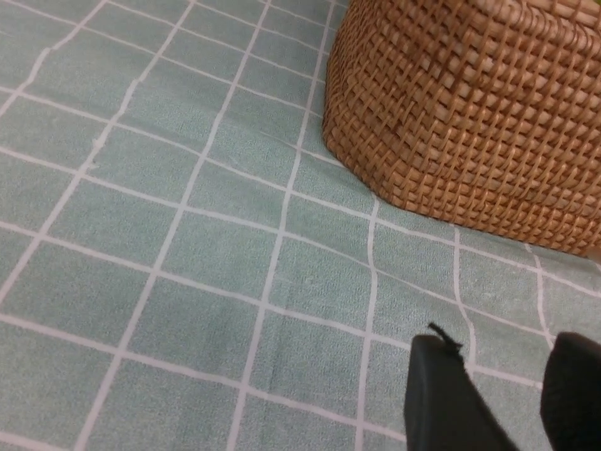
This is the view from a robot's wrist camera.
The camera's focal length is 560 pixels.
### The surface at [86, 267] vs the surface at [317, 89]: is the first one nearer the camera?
yes

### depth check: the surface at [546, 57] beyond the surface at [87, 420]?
yes

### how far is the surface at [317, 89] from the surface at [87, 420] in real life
About 10.1 inches apart.

